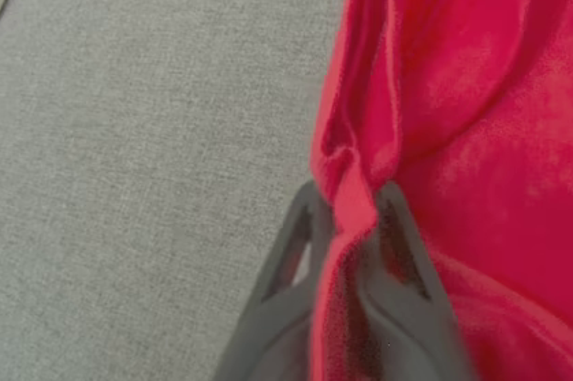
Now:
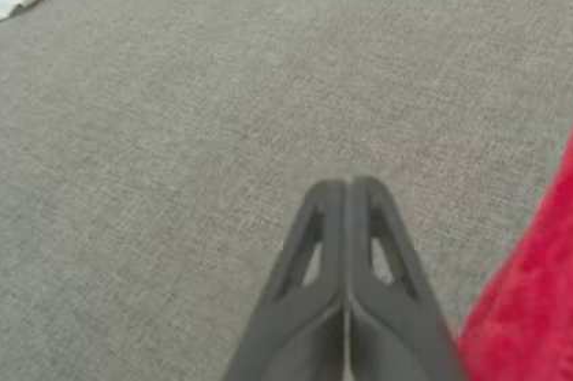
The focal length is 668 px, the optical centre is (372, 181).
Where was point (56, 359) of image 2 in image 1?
[113, 324]
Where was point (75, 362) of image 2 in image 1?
[125, 323]
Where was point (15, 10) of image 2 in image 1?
out of view
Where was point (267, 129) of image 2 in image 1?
[205, 89]
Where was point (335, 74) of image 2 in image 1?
[245, 18]
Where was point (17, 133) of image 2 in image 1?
[28, 144]
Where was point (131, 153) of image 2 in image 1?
[113, 140]
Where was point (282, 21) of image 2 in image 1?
out of view
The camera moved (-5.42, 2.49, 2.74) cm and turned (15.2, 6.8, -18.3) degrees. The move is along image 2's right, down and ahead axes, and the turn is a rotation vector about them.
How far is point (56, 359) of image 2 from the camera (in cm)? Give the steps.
Same point in image 1: (113, 324)
Lens distortion: small
Corrected for the turn = (113, 324) rotated by (-15.2, -6.8, 18.3) degrees = (-77, 417)
Parallax in x = -77 - 56 = -133 px
Pixels from centre = -77 - 372 = -449 px
Depth = (focal length * move right - pixels from centre * move ahead) / parallax = (668 * (-5.42) - (-449) * 2.74) / (-133) = (-3620.56 - (-1230.26)) / (-133) = -2390.3 / (-133) = 18.0 cm
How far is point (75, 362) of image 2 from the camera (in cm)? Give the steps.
Same point in image 1: (125, 323)
Lens distortion: small
Corrected for the turn = (125, 323) rotated by (-15.2, -6.8, 18.3) degrees = (-63, 420)
Parallax in x = -63 - 75 = -138 px
Pixels from centre = -63 - 372 = -435 px
Depth = (focal length * move right - pixels from centre * move ahead) / parallax = (668 * (-5.42) - (-435) * 2.74) / (-138) = (-3620.56 - (-1191.9)) / (-138) = -2428.66 / (-138) = 17.6 cm
